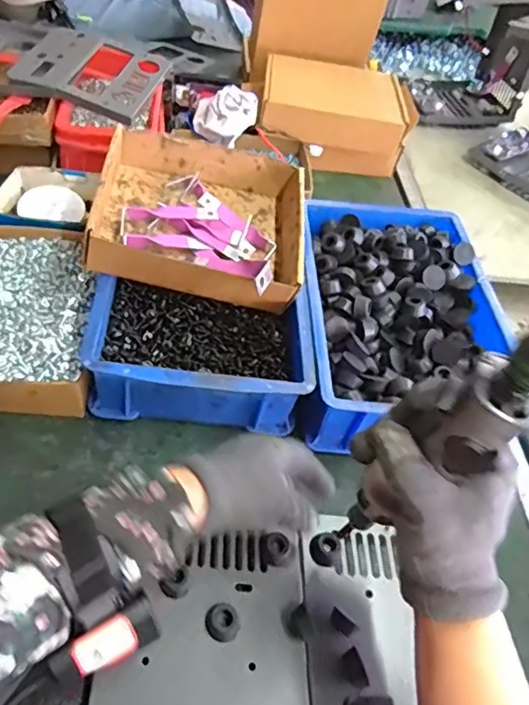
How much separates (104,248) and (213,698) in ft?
1.20

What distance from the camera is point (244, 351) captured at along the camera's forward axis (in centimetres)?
55.2

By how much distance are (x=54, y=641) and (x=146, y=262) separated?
0.31 metres

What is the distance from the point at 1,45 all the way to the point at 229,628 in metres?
0.82

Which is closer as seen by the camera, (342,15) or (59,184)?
(59,184)

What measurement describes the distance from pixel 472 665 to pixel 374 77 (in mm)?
823

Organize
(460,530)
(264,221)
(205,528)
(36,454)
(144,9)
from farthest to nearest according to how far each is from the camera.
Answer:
(144,9) → (264,221) → (36,454) → (205,528) → (460,530)

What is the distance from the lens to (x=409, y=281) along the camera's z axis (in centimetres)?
59.3

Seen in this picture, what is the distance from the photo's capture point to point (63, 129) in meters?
0.69

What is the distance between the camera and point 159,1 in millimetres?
1067

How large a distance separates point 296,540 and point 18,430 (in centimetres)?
27.5

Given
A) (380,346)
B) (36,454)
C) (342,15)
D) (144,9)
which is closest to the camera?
(36,454)

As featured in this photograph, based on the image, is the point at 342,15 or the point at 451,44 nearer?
the point at 342,15

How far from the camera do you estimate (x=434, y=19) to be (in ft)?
4.78

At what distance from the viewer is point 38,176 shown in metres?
0.70

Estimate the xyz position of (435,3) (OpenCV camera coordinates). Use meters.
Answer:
(0.463, -0.959, 1.471)

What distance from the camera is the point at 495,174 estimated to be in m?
0.95

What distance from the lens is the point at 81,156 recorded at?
71.1cm

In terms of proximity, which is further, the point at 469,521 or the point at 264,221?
the point at 264,221

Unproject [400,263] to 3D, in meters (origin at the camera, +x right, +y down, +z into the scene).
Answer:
(0.143, -0.099, 0.602)

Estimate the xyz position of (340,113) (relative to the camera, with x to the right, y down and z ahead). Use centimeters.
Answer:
(10.8, -35.1, 78.6)

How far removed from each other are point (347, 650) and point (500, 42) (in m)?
1.09

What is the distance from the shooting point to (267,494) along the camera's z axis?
39.7 centimetres
